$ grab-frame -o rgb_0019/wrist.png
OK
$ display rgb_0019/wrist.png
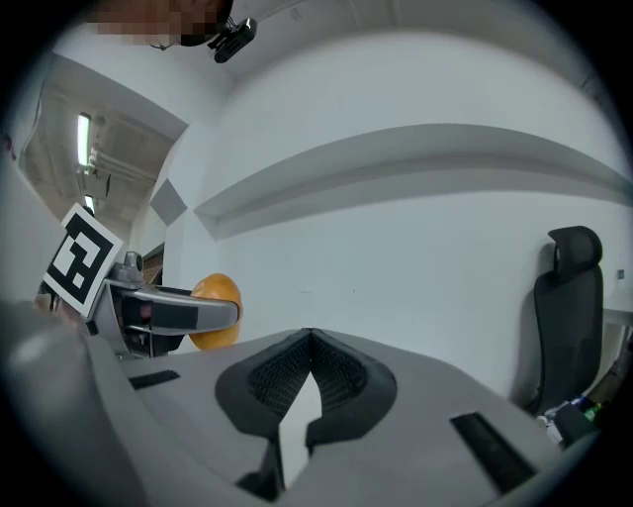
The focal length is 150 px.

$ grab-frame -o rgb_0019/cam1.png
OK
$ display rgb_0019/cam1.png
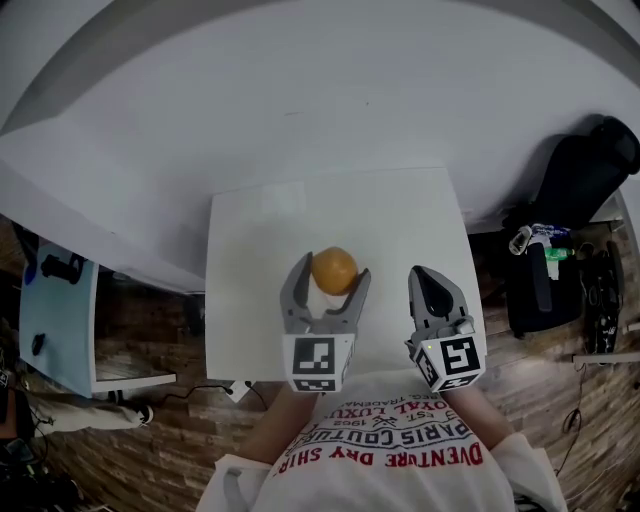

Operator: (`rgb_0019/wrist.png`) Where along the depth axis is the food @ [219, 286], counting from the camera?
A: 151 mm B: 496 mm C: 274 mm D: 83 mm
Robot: A
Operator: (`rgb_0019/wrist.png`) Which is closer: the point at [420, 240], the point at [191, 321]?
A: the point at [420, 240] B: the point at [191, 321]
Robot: B
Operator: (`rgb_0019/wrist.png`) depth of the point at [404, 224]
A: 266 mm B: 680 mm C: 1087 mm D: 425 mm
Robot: D
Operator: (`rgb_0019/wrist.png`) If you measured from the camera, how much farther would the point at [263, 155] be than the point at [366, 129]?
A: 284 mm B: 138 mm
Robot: B
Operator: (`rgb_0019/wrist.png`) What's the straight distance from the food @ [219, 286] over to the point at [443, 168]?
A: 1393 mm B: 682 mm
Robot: B
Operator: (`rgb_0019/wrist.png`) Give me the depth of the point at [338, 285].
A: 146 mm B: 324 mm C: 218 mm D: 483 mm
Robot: D
